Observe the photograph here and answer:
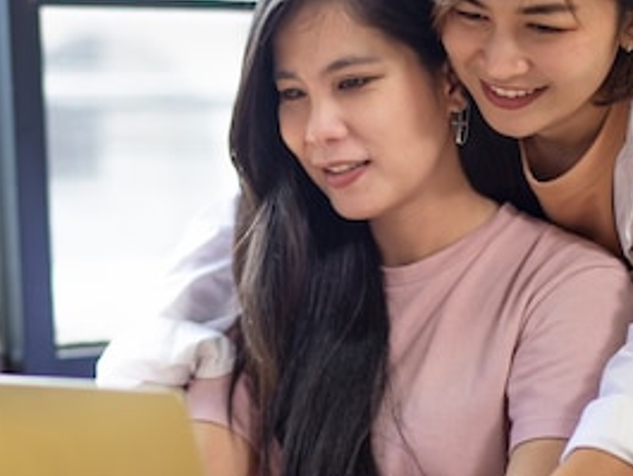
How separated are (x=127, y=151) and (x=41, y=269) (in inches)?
12.3

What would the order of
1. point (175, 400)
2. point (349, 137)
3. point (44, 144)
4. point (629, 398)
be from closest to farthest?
point (175, 400), point (629, 398), point (349, 137), point (44, 144)

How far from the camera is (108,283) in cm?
317

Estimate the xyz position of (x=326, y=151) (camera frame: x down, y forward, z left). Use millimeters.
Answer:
(-81, 1763, -9)

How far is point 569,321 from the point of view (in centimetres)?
167

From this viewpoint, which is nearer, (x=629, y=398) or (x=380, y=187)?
(x=629, y=398)

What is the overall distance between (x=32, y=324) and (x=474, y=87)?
1421mm

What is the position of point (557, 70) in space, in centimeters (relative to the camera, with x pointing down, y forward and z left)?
(-15, 168, -22)

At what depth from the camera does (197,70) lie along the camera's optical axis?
327cm

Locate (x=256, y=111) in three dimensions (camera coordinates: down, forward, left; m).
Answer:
(-0.12, 1.83, 0.06)

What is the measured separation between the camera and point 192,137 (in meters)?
3.30

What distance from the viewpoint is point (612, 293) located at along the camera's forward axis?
1.70 m

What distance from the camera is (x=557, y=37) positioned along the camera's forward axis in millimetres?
1670

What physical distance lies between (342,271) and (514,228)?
174 mm

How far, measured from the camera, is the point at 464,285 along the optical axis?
178 cm

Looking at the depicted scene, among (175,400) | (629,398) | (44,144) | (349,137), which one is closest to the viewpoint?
(175,400)

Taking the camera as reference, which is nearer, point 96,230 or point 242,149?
point 242,149

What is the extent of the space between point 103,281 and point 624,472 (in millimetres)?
1800

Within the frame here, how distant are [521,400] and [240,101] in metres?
0.42

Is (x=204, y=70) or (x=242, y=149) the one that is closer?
(x=242, y=149)

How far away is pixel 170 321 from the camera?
186 centimetres

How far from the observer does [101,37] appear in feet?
10.2

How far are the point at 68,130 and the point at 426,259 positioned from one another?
1.39 meters
